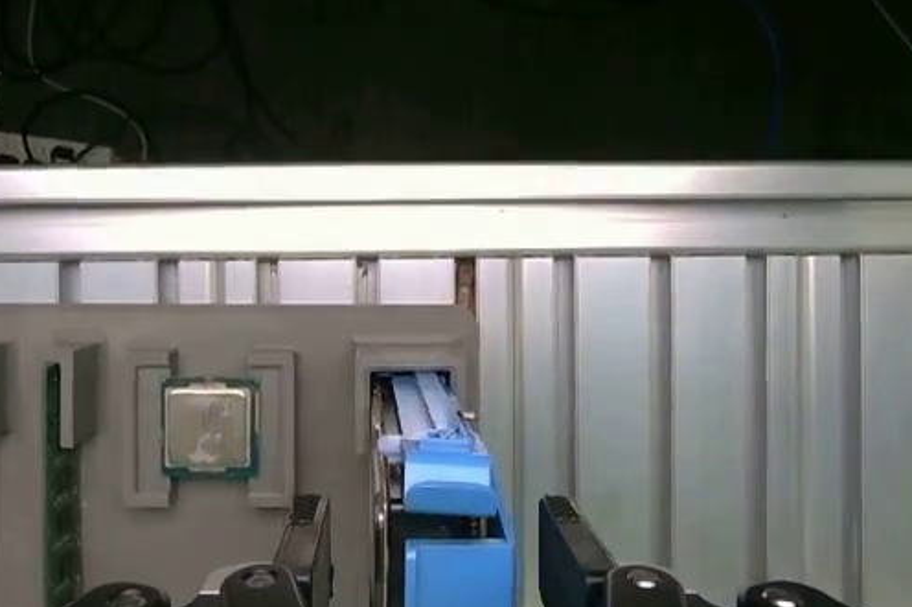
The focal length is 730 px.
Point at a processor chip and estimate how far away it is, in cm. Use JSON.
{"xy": [210, 416], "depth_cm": 27.2}
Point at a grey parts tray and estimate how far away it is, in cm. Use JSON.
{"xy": [149, 526], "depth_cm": 28.2}
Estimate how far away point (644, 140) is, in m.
1.154
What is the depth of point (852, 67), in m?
1.165
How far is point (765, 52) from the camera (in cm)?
115.9
